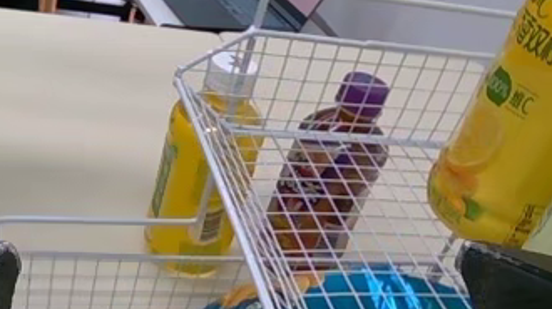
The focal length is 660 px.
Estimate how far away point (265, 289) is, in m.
0.194
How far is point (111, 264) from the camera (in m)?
0.437
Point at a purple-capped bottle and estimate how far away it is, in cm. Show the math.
Location: (327, 177)
Endpoints: (289, 152), (368, 188)
Size in the image = √((368 - 289)² + (188 - 152)²) = 87 px
Physical size ≈ 5.5 cm
Distance = focal length · physical size / size in the image = 660 · 5.5 / 87 = 41.7 cm
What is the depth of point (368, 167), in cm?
40.5
